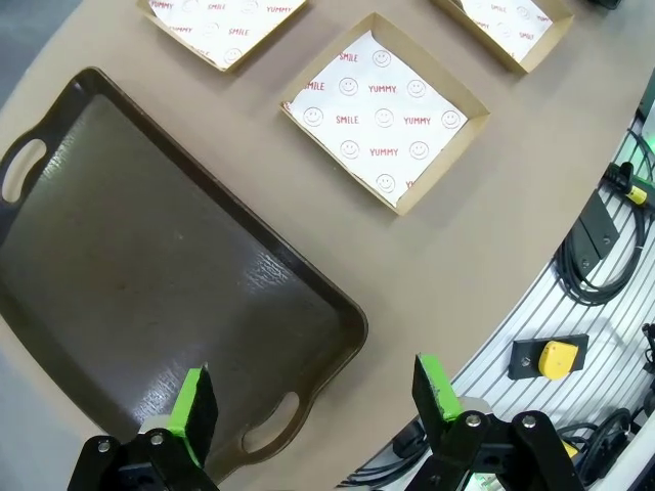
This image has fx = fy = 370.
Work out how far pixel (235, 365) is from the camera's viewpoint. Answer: 33.0 cm
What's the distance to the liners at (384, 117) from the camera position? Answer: 32.2 cm
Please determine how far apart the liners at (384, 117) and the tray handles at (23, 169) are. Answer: 39.9 cm
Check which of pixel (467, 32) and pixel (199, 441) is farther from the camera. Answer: pixel (467, 32)
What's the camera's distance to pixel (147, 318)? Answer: 32.4 cm
